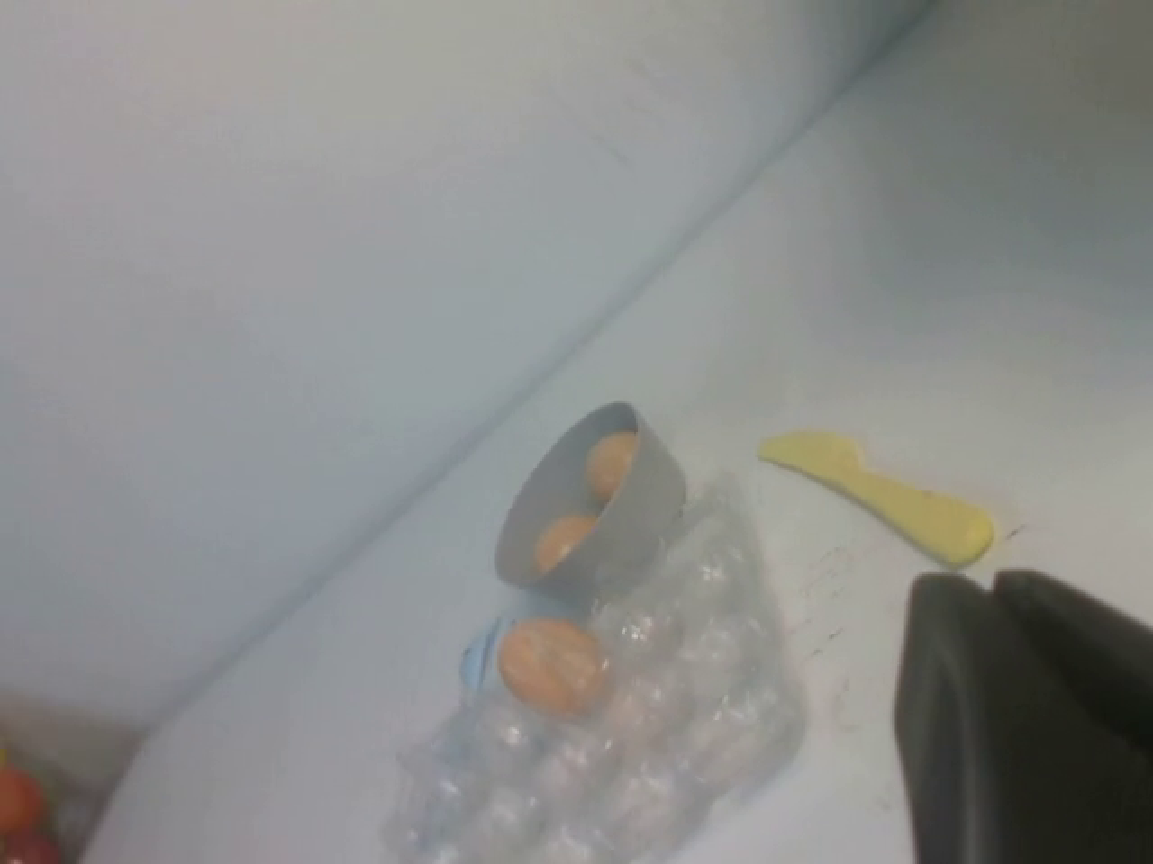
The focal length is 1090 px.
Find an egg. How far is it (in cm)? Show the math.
Location: (553, 665)
Opposite edges: (499, 668), (604, 668)
Size in the image = 604 - 499 = 105 px
True size ~ 5.4 cm
Depth = focal length * true size / size in the image = 1090 * 5.4 / 105 = 56.1 cm
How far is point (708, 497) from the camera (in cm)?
55.7
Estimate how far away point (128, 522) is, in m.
0.97
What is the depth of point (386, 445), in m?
0.92
